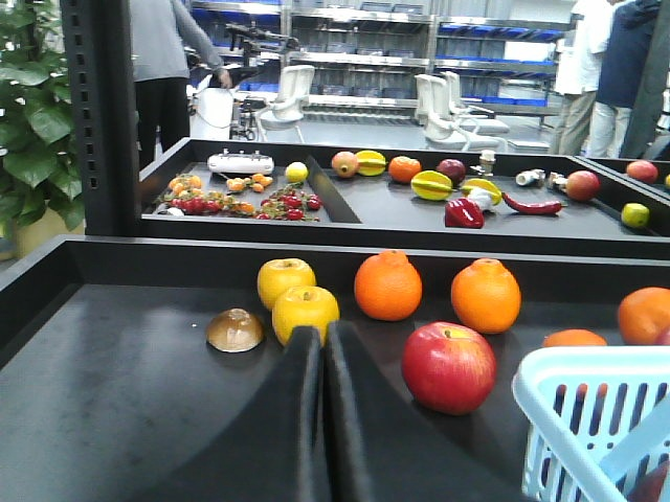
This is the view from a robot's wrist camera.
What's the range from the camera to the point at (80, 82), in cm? 71.3 cm
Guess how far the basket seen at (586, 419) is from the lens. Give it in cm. 39.3 cm
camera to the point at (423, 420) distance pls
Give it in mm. 79 mm
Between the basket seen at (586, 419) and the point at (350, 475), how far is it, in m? 0.392 m
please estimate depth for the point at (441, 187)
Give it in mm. 1246 mm
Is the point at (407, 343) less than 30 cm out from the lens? no
